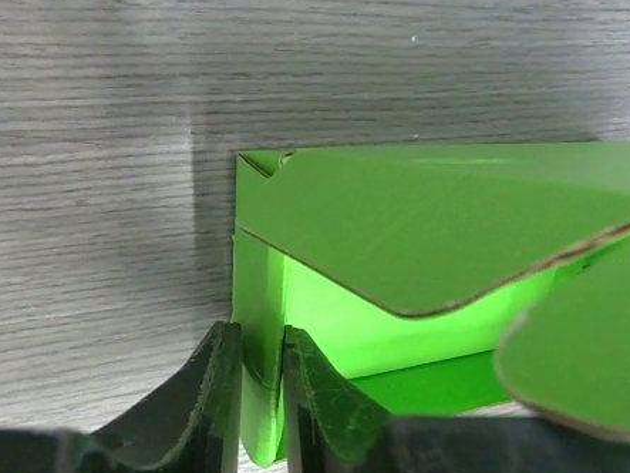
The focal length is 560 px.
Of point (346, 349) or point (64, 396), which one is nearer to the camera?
point (64, 396)

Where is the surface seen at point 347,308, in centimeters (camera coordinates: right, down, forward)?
(1.0, 2.2, 16.9)

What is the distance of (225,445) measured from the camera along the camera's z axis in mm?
96

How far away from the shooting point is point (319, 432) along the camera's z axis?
74mm

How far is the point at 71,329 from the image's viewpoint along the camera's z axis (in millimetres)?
136

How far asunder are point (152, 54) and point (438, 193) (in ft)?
0.230

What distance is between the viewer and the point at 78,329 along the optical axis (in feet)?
0.450

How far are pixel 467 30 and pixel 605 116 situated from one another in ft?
0.216

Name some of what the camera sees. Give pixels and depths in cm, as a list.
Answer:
- box (414, 222): 9.2 cm

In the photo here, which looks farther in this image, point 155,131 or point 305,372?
point 155,131

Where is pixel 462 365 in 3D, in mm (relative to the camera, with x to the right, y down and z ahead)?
(52, 45, 198)

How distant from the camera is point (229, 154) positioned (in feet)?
0.453

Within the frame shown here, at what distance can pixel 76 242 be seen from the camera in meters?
0.129

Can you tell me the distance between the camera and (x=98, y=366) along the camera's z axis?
0.470 feet

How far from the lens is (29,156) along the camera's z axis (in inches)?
4.63

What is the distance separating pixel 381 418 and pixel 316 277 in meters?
0.079

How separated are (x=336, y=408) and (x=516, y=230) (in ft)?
0.123

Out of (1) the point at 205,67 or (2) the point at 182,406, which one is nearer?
(2) the point at 182,406
